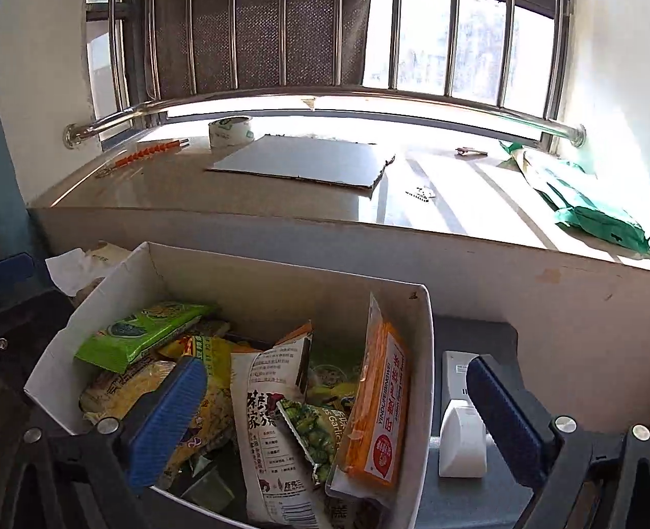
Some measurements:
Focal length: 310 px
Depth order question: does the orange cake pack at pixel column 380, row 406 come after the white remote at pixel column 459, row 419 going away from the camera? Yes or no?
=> no
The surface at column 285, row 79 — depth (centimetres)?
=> about 65.1 cm
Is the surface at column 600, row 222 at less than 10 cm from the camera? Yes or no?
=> no
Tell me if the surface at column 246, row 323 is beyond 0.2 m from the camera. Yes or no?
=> yes
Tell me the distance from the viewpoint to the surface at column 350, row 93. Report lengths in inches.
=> about 25.0 in
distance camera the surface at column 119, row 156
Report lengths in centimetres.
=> about 60.7 cm
